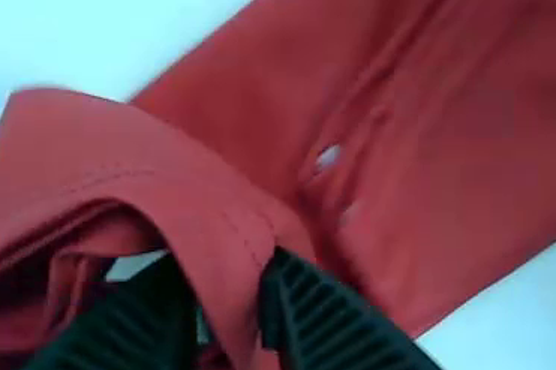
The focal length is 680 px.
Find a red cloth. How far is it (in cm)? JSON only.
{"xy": [516, 42], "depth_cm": 21.9}
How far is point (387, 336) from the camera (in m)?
0.102
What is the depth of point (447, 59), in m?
0.222
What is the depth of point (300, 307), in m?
0.110
